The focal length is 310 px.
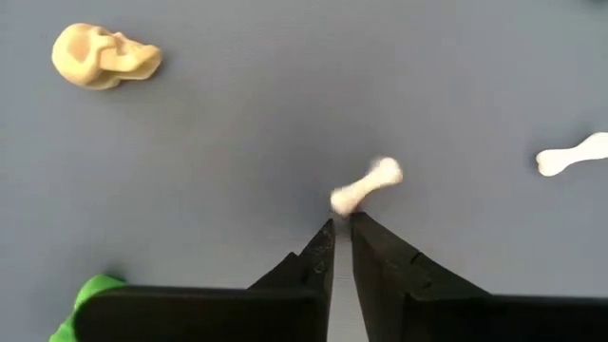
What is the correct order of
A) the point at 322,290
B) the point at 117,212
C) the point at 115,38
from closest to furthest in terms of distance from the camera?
1. the point at 322,290
2. the point at 115,38
3. the point at 117,212

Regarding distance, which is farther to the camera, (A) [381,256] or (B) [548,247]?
(B) [548,247]

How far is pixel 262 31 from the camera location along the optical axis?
9.0cm

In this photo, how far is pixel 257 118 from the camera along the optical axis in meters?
0.096

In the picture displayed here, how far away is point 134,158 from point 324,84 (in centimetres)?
6.4

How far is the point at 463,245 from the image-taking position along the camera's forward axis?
11.2 centimetres

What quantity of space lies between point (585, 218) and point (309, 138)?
0.352 ft

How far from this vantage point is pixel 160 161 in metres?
0.097

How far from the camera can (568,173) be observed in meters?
0.108

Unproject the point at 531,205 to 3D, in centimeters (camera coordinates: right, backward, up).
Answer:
(8.1, -11.0, -1.1)

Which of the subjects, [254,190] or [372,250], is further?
[254,190]

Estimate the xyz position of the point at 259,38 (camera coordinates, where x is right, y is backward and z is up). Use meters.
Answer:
(-0.014, -0.091, 0.040)

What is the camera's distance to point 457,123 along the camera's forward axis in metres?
0.101

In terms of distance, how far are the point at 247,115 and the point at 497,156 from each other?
0.085m

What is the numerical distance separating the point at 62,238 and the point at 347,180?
0.096 metres

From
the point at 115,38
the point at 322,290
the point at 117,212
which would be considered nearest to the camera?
the point at 322,290

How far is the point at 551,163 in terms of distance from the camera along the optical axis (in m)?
0.103

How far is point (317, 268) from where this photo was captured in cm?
6.5

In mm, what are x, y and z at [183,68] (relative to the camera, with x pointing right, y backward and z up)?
(-37, -91, 31)

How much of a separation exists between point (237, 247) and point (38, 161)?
2.64 inches

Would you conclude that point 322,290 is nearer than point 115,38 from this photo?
Yes

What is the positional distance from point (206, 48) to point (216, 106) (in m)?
0.017

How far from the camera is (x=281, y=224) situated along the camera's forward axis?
105mm
